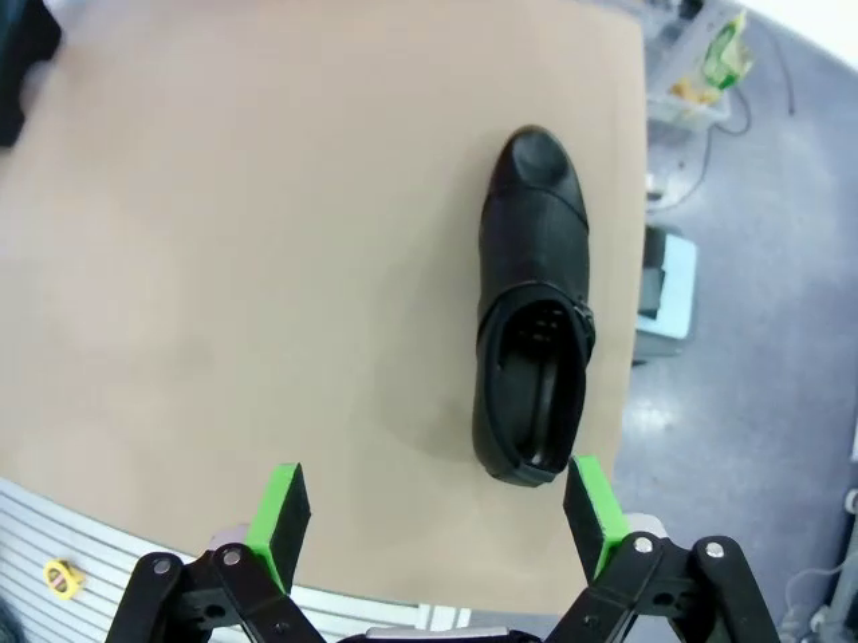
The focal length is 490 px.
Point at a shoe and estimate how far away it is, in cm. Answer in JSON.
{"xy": [536, 342], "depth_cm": 32.1}
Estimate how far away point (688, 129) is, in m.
1.38
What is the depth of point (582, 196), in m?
0.37
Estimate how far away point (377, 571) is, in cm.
37.0
